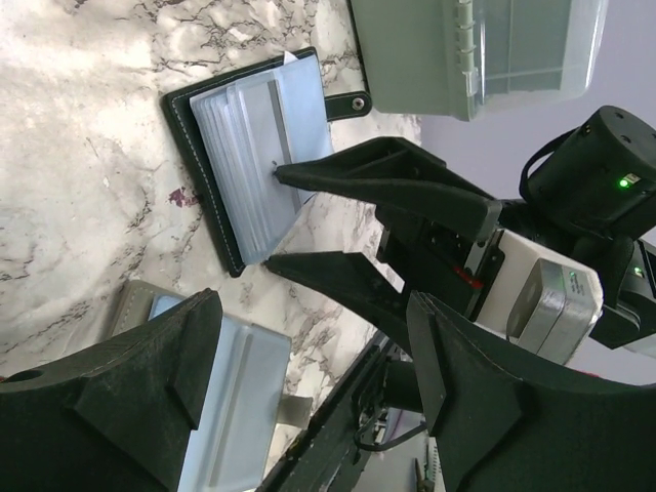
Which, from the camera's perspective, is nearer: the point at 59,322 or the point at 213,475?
the point at 59,322

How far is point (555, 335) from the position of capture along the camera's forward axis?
171mm

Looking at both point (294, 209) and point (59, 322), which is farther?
point (294, 209)

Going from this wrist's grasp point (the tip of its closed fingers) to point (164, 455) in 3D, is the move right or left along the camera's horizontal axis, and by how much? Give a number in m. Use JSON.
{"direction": "left", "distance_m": 0.036}

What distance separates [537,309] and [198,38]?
0.209m

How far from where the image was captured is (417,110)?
1.400 ft

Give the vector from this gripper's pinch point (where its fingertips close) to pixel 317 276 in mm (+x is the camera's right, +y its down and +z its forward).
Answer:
(-3, -2, 116)

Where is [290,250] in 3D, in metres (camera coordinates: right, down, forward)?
(-0.031, 0.000, 0.306)

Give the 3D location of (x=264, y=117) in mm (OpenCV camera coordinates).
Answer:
(-38, -76, 229)

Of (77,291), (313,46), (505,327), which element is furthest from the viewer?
(313,46)

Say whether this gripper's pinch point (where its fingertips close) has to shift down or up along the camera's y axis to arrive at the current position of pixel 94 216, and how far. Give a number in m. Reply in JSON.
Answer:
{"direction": "up", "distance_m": 0.033}

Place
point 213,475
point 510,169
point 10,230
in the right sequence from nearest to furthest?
point 10,230 < point 213,475 < point 510,169

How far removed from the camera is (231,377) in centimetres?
23.0

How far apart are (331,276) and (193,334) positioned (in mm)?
154

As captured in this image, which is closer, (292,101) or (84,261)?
(84,261)

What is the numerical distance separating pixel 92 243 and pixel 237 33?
0.151 meters

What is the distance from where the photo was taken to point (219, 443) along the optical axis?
0.225m

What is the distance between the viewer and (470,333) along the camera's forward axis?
0.330ft

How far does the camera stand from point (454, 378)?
0.098 m

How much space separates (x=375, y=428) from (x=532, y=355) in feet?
1.559

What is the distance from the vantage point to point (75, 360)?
8.4 cm

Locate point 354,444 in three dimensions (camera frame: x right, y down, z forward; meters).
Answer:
(0.026, 0.220, 0.455)

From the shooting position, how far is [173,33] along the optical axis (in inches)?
7.52

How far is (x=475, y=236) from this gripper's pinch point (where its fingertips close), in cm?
9.3

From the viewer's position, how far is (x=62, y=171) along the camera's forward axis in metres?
0.147

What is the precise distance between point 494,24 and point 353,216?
217 mm

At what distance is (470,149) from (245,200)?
59.8 centimetres
